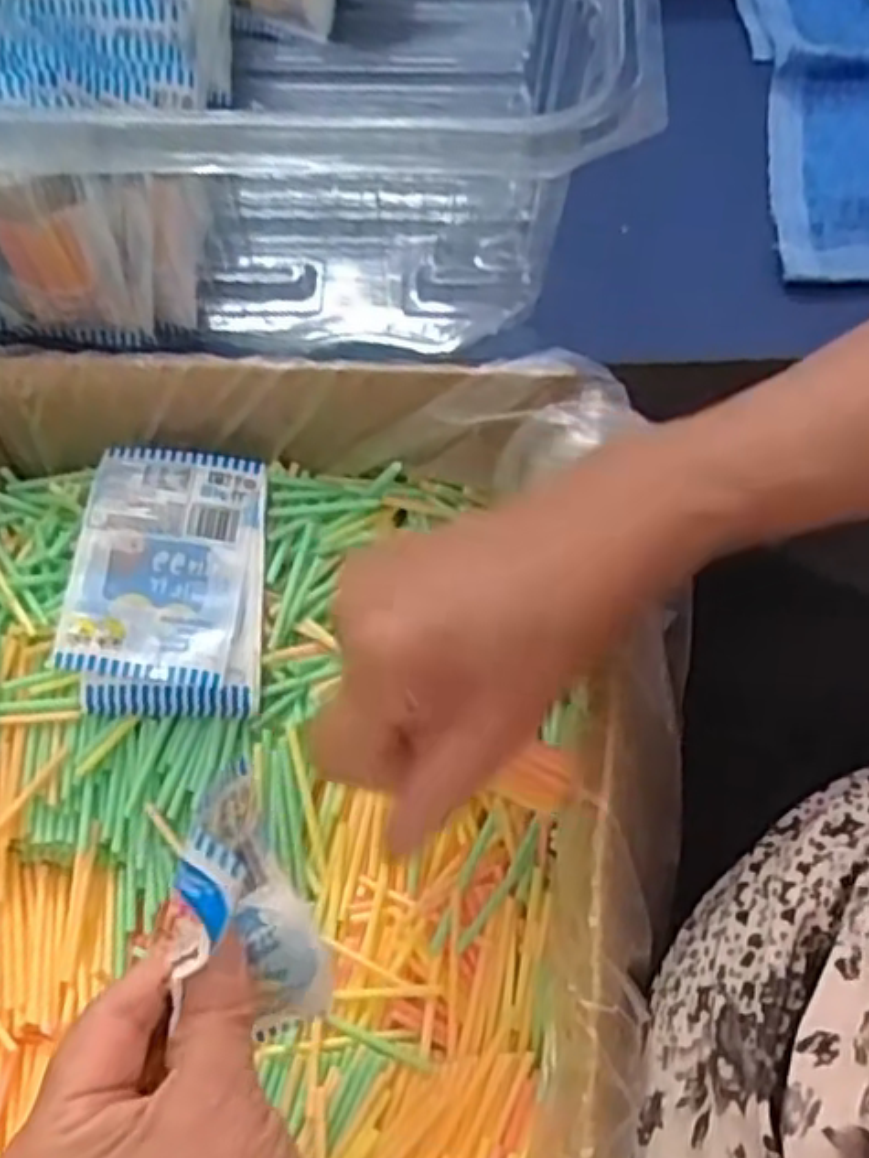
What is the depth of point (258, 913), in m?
0.289
